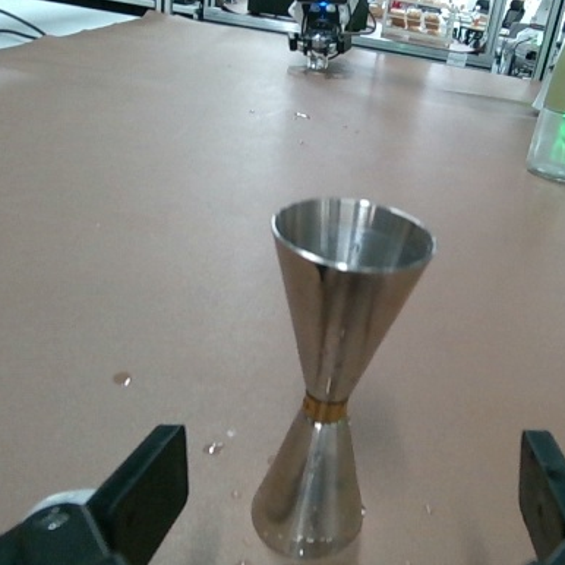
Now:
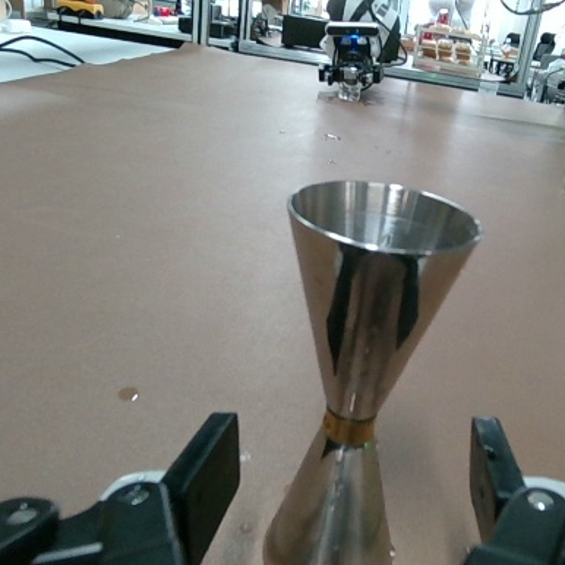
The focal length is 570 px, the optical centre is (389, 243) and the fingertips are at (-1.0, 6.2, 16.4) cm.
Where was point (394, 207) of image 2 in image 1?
[363, 220]
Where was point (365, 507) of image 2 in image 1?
[339, 474]
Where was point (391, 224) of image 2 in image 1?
[360, 235]
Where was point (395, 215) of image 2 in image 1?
[364, 227]
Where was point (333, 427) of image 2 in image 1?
[312, 408]
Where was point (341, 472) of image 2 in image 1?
[319, 445]
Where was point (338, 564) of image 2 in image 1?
[317, 522]
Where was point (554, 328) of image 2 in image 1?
[511, 307]
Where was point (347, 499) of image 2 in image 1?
[324, 468]
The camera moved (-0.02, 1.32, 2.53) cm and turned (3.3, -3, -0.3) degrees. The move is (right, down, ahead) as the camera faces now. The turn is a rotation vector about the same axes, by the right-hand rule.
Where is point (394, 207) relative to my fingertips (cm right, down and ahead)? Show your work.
Same point in image 1: (363, 220)
Lens distortion: small
With the camera's turn undone = (363, 220) rotated by (-3.3, 3, 0.3) degrees = (393, 253)
Disparity in y = 253 − 207 = 46 px
Pixels from centre = 253 − 243 = 10 px
Depth = (focal length × move down − pixels from centre × move ahead) ÷ disparity = (570 × 1.32 − 10 × 2.53) ÷ 46 = (752.4 − 25.3) ÷ 46 = 727.1 ÷ 46 = 15.8 cm
Right of the camera = (x − centre x) × depth ÷ focal length = (394 − 389) × 15.8 ÷ 570 = 0.1 cm
Down from the camera = (y − centre y) × depth ÷ focal length = (207 − 243) × 15.8 ÷ 570 = -1.0 cm
From the fingertips = (right, down, depth) − fingertips = (0.1, -1.0, 15.8) − (-1.0, 6.2, 16.4) = (1.1, -7.2, -0.6) cm
Would the fingertips close on that exact spot? no
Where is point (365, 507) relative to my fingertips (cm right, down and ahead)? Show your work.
Same point in image 1: (339, 474)
Lens distortion: small
With the camera's turn undone = (339, 474) rotated by (-3.3, 3, 0.3) degrees = (367, 512)
Disparity in y = 512 − 507 = 5 px, too small to triangulate
Estimated depth ≈ 16.7 cm
Right of the camera = (x − centre x) × depth ÷ focal length = (365 − 389) × 16.7 ÷ 570 = -0.7 cm
Down from the camera = (y − centre y) × depth ÷ focal length = (507 − 243) × 16.7 ÷ 570 = 7.7 cm
From the fingertips = (right, down, depth) − fingertips = (-0.7, 7.7, 16.7) − (-1.0, 6.2, 16.4) = (0.3, 1.5, 0.3) cm
Would the fingertips close on that exact spot? maybe
